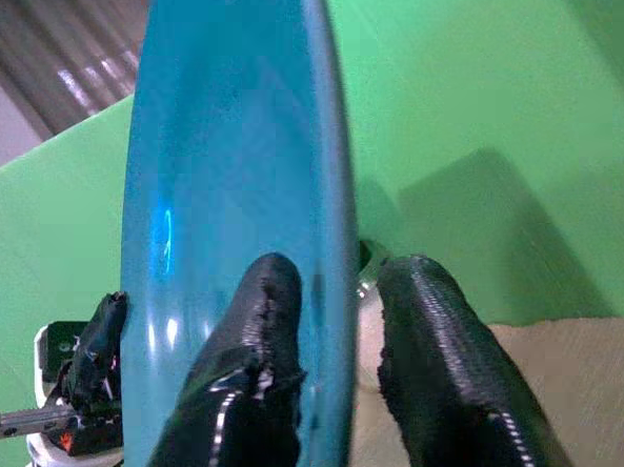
Estimate the distance from the camera to the spot at pixel (585, 459). [cm]
=> The camera is 28.1cm from the spot at pixel (585, 459).
Is the spot at pixel (209, 123) nearer than 30cm to the camera or not?
=> Yep
Is the spot at pixel (589, 304) in excess of 20cm from the lens?
=> Yep
Check which of the spot at pixel (416, 318) and the spot at pixel (204, 271) is farther from the camera.
=> My answer is the spot at pixel (204, 271).
Find the depth of the spot at pixel (247, 89). [cm]
=> About 14.0cm from the camera.
